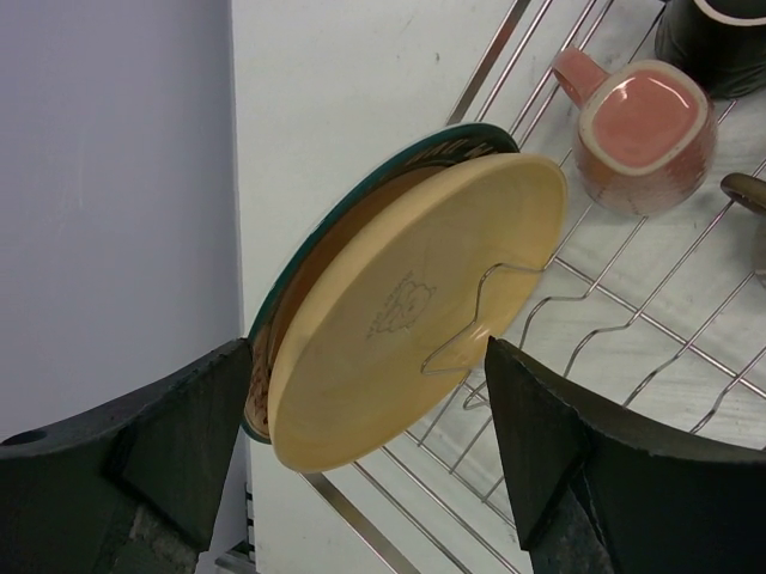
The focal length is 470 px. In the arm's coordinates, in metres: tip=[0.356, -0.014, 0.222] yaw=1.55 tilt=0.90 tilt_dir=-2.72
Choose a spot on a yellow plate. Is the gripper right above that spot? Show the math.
Yellow plate: at (395, 293)
Where the gripper would land: (501, 316)
Offset right in the image ~ -0.029 m
Offset up in the image ~ 0.018 m
Image right, in the arm's axes = (cos(yaw), sin(yaw)) = (cos(1.55), sin(1.55)) = (0.021, 1.000)
Image up, in the arm's axes = (-sin(yaw), cos(yaw)) = (-1.000, 0.021)
Move = offset right * image right + offset up * image up = -0.029 * (0.021, 1.000) + 0.018 * (-1.000, 0.021) = (-0.019, -0.029) m
New position = tip + move = (0.356, -0.014) + (-0.019, -0.029) = (0.337, -0.043) m
Distance to move = sqrt((-0.019)**2 + (-0.029)**2) = 0.035 m
Lined up (within 0.02 m)? 0.035 >= 0.02, so no
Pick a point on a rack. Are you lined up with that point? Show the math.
Rack: at (652, 304)
Where the gripper would land: (501, 316)
Offset right in the image ~ 0.088 m
Offset up in the image ~ 0.010 m
Image right, in the arm's axes = (cos(yaw), sin(yaw)) = (cos(1.55), sin(1.55)) = (0.021, 1.000)
Image up, in the arm's axes = (-sin(yaw), cos(yaw)) = (-1.000, 0.021)
Move = offset right * image right + offset up * image up = 0.088 * (0.021, 1.000) + 0.010 * (-1.000, 0.021) = (-0.008, 0.088) m
New position = tip + move = (0.356, -0.014) + (-0.008, 0.088) = (0.348, 0.074) m
Distance to move = sqrt((-0.008)**2 + 0.088**2) = 0.088 m
Lined up (within 0.02 m)? 0.088 >= 0.02, so no
